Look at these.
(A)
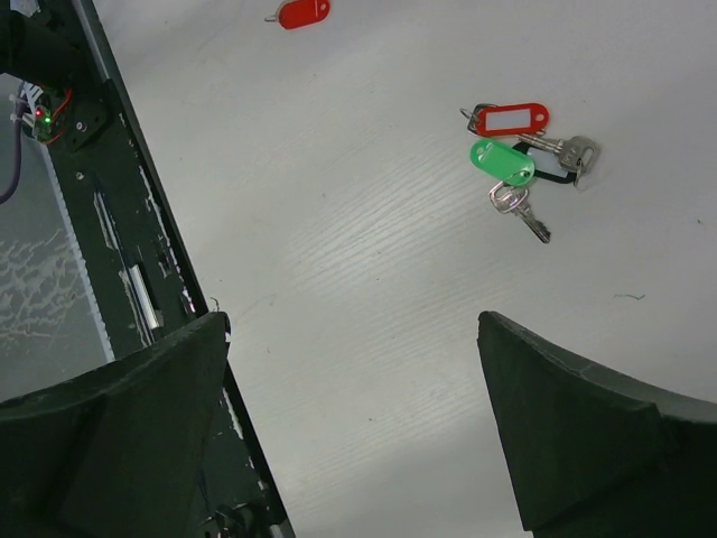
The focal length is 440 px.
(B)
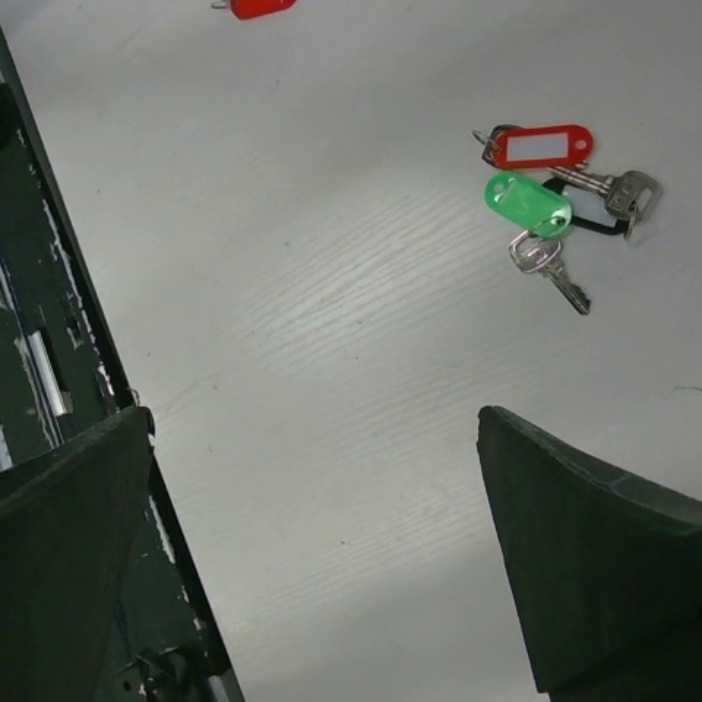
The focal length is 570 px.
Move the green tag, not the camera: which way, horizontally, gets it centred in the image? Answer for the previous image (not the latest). Left
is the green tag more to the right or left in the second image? Right
